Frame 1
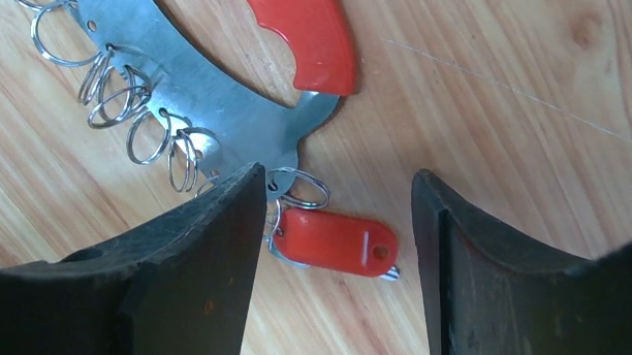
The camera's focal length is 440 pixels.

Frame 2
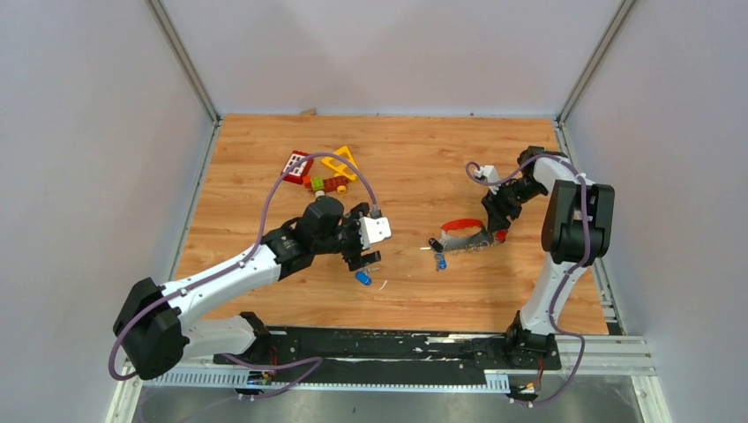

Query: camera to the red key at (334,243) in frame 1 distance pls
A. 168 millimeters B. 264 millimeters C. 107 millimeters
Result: A
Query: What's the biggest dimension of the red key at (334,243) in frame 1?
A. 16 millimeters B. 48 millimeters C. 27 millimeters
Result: B
